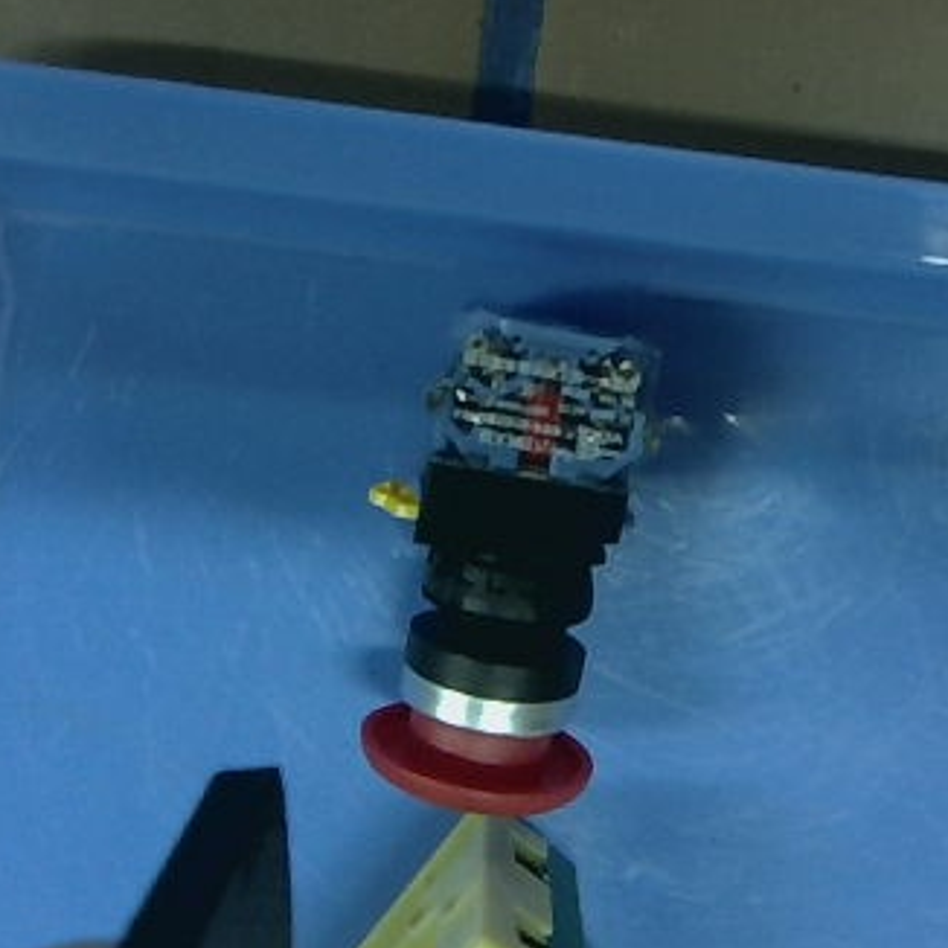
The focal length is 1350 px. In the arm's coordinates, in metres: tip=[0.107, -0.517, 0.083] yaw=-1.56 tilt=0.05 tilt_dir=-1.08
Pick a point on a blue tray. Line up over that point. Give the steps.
Blue tray: pixel (42, 367)
Spot straight below the gripper: (637, 588)
Gap right in the image ≈ -0.103 m
Gap up in the image ≈ 0.043 m
Image right, in the arm's axes = (cos(yaw), sin(yaw)) = (cos(-1.56), sin(-1.56)) = (0.011, -1.000)
Image up, in the arm's axes = (-sin(yaw), cos(yaw)) = (1.000, 0.011)
Move = gap right * image right + gap up * image up = -0.103 * (0.011, -1.000) + 0.043 * (1.000, 0.011) = (0.042, 0.103) m
New position = tip + move = (0.107, -0.517) + (0.042, 0.103) = (0.149, -0.414) m
Length of the move = sqrt(0.042^2 + 0.103^2) = 0.111 m
Lined up to begin with (within 0.02 m)? 0.111 >= 0.02, so no
